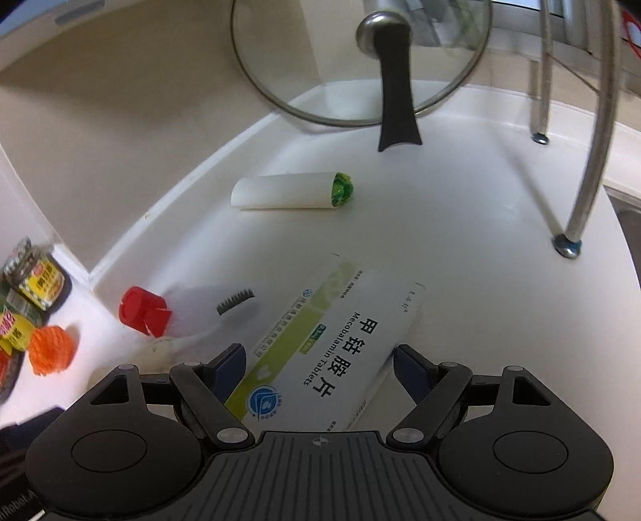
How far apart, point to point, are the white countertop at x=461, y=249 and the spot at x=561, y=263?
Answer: 9.2 cm
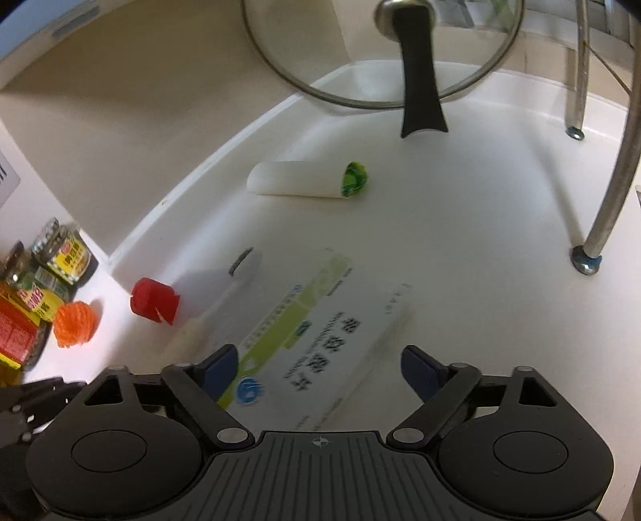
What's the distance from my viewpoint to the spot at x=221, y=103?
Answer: 27.5 cm
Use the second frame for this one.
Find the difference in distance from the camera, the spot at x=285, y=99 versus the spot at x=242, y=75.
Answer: 6.3 cm
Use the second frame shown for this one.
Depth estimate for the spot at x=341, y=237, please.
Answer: 24.7 cm
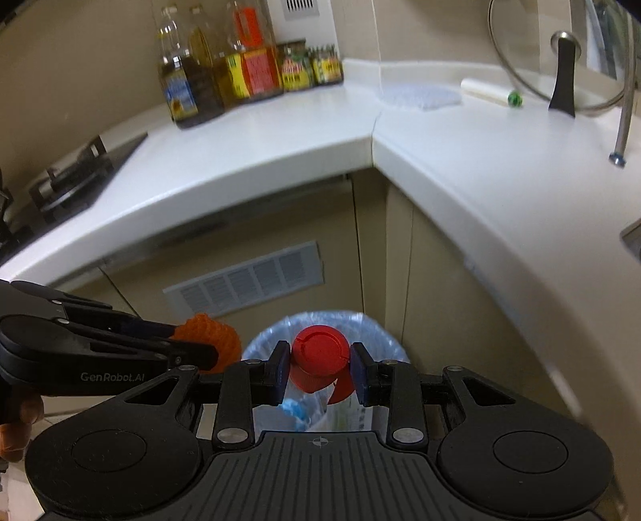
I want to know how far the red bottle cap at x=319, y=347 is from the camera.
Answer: 14.3 cm
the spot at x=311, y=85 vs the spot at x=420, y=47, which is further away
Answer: the spot at x=311, y=85
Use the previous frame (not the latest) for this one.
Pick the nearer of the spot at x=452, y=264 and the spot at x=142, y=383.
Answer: the spot at x=142, y=383
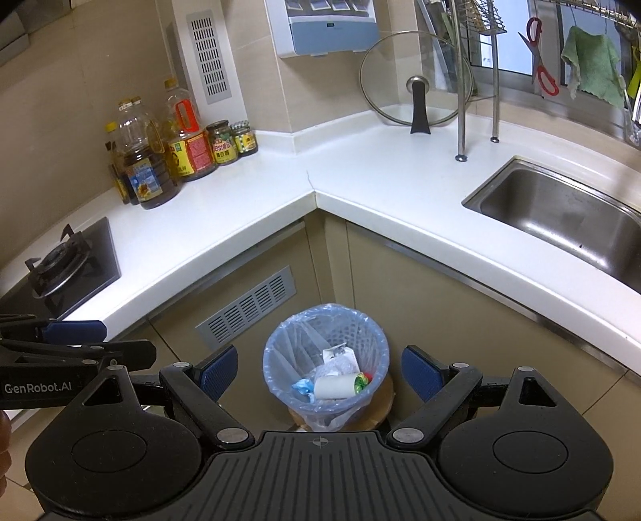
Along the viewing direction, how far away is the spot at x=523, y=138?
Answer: 62.1 cm
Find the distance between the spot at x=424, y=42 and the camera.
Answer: 68.3 cm
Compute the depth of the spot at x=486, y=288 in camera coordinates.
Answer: 36.0 cm
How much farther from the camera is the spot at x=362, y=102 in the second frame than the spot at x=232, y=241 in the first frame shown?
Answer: 7.8 cm
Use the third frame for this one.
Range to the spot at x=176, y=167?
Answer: 34.0 cm
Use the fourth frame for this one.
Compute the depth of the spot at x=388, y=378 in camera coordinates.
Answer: 68.9 cm
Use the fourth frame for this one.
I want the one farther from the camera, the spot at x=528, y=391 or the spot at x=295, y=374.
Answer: the spot at x=295, y=374
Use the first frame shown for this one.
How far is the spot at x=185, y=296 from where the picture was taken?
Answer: 22.0 cm
